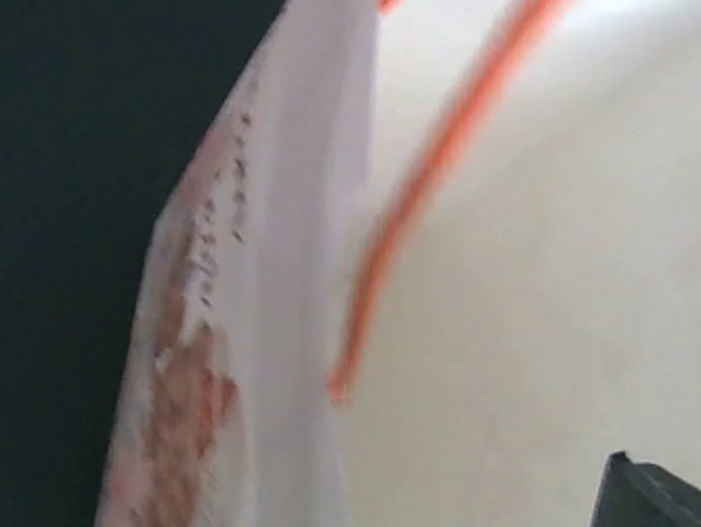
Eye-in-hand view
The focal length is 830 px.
Prompt: Depth to pixel (118,374), please.
Response: 0.374 m from the camera.

Prompt: Give me the direct distance from pixel (118,374) to pixel (643,265).
Response: 0.235 m

Prompt: Tell me the distance from the viewpoint to pixel (152,106).
Response: Around 0.425 m.

Prompt: Pixel (112,200): more than 0.3 m from the lens or not?
Response: Yes

Prompt: How far is pixel (53,19) away from pixel (152,106)?
Response: Roughly 0.070 m.

Prompt: From pixel (53,177), how far is pixel (5,219)?
Response: Around 0.032 m, point to point.

